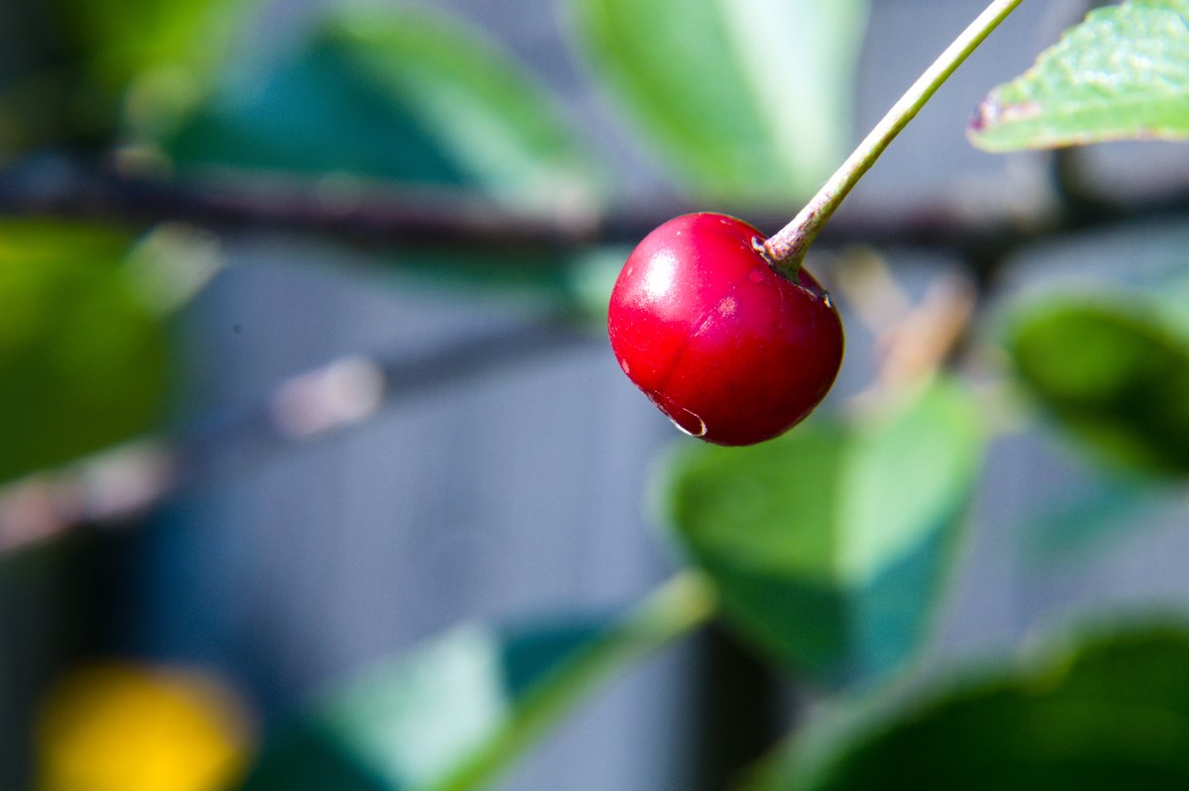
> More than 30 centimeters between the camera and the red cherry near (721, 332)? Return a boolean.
False
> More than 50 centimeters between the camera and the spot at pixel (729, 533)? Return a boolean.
False
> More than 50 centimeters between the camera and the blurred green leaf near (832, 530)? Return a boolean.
False
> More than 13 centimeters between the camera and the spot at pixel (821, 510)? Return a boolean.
True
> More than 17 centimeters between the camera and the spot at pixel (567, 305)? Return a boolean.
True
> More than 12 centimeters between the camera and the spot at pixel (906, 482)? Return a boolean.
True
